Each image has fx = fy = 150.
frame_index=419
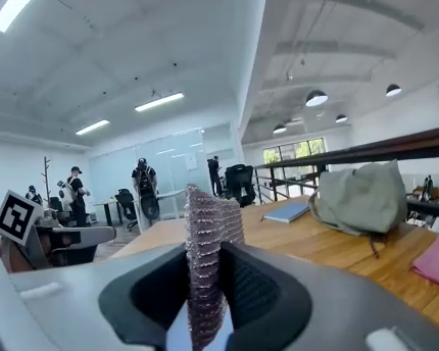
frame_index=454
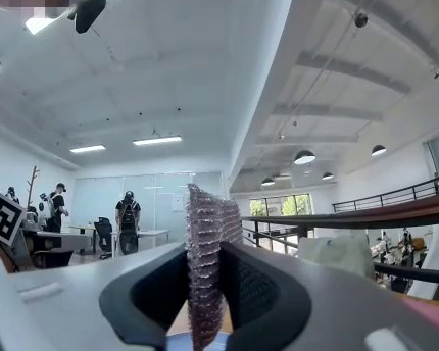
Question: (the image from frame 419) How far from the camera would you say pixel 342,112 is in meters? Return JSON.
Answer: {"value_m": 4.72}

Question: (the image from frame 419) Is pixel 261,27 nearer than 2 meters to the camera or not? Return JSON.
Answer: {"value": true}

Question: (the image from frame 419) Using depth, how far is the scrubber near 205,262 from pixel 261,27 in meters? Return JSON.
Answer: {"value_m": 1.59}

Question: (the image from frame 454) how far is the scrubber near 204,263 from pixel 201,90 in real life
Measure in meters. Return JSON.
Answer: {"value_m": 3.41}

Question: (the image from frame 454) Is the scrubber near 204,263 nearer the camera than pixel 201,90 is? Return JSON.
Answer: {"value": true}

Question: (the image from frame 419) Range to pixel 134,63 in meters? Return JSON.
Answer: {"value_m": 2.48}

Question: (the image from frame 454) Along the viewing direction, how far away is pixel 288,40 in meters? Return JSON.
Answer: {"value_m": 0.80}

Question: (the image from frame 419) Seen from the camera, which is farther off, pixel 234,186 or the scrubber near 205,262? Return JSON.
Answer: {"value": "pixel 234,186"}

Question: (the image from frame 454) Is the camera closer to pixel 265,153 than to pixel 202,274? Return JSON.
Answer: {"value": false}

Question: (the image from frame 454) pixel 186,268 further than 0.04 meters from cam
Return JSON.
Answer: {"value": true}

